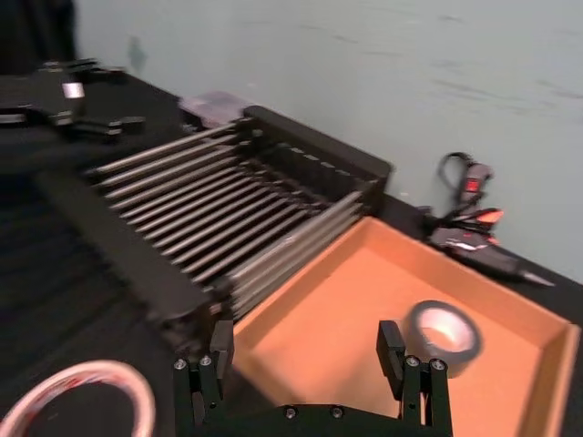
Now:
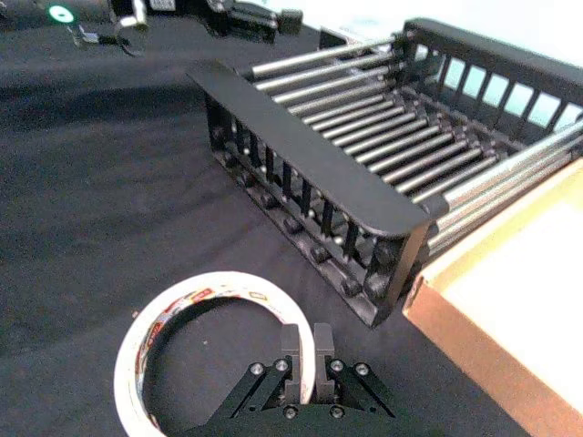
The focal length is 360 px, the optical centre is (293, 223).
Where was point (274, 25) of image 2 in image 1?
[117, 131]
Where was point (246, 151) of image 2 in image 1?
hidden
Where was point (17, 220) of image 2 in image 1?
out of view
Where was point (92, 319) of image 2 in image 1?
out of view
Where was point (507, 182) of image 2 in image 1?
[295, 251]
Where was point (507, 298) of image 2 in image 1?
[311, 335]
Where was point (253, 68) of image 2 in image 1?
[99, 168]
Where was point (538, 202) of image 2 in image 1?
[333, 256]
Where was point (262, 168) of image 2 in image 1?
hidden
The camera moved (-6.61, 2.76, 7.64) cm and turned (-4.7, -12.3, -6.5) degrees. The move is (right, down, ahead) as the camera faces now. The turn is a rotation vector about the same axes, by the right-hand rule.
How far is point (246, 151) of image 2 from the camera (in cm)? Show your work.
In image 1: hidden, so can't triangulate
Estimated depth ~ 31.9 cm
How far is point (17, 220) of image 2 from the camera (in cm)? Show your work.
In image 1: out of view, so can't triangulate
Estimated depth ~ 26.8 cm
